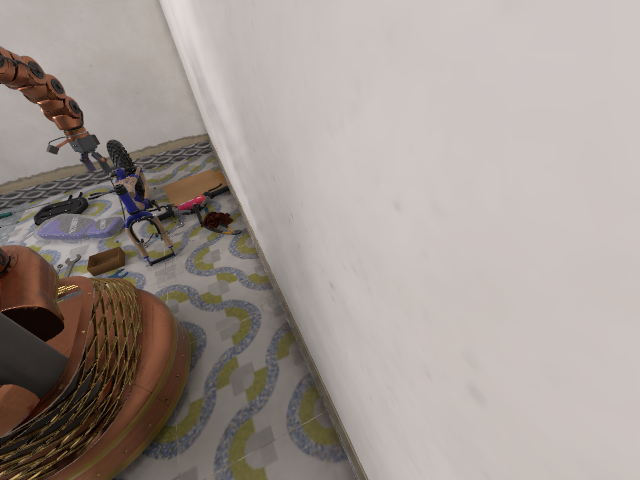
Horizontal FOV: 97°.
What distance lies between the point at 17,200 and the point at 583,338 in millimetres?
2666

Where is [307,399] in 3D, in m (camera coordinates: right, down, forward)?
(-0.036, 0.455, 0.816)

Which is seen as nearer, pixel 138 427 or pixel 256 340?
pixel 138 427

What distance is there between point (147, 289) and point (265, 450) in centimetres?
80.9

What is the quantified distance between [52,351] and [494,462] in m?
0.762

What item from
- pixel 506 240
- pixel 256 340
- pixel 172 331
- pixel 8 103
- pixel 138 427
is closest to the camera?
pixel 506 240

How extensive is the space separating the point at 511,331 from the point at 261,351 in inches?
37.45

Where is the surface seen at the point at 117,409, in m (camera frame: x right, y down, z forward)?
(-0.461, 0.386, 0.650)

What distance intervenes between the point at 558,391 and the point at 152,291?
1348 mm

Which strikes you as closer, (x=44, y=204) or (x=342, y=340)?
(x=342, y=340)

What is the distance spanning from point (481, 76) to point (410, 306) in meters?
0.100

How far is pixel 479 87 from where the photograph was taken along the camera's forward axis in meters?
0.066

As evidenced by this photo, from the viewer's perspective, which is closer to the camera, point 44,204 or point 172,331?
point 172,331

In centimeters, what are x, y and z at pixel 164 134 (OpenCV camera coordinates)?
(-106.8, -72.5, 196.3)

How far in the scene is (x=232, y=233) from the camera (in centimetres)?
139.4

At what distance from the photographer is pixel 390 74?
0.092 meters

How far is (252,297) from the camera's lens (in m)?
1.105

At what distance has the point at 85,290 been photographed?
0.697 m

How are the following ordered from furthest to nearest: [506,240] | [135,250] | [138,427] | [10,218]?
[10,218], [135,250], [138,427], [506,240]

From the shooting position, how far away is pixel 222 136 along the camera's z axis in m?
0.863

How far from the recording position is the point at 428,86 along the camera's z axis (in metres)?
0.080

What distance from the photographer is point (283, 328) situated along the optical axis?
3.255 ft

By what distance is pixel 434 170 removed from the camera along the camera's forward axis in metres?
0.089
